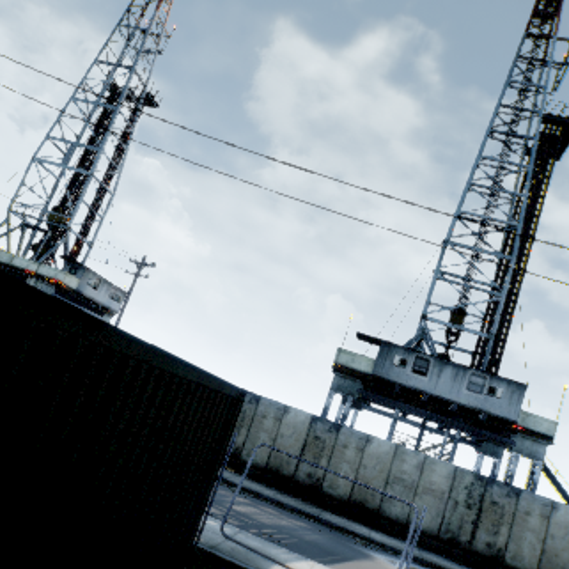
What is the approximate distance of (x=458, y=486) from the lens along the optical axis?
22.7 metres

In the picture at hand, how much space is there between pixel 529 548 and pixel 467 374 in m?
8.00

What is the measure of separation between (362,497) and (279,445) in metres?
3.99

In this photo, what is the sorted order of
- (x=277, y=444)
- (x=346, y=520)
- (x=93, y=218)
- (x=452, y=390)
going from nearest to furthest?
1. (x=346, y=520)
2. (x=277, y=444)
3. (x=452, y=390)
4. (x=93, y=218)

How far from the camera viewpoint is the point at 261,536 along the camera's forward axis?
14.6 metres

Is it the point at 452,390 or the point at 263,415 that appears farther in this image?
the point at 452,390

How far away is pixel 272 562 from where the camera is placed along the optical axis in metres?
11.5

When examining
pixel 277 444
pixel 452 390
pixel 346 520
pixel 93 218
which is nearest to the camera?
pixel 346 520

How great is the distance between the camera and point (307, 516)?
20409 millimetres

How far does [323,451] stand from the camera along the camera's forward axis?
23.9 metres

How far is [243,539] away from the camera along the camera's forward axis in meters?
12.6

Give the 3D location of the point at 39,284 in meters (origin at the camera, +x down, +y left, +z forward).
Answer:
(0.18, 16.75, 38.11)

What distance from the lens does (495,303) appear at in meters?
33.2

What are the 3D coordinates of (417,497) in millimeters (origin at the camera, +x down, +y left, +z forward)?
(8645, -5305, 22840)

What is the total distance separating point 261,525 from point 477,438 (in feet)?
76.7

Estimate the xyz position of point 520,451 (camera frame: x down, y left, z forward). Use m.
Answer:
(8.06, -11.18, 27.33)

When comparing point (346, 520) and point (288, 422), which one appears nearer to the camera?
point (346, 520)

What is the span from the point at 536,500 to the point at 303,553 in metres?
12.2

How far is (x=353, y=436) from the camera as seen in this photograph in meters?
23.9

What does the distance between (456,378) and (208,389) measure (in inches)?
881

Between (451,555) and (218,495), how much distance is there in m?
10.0

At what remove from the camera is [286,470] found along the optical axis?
940 inches

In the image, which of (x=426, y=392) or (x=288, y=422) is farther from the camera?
(x=426, y=392)
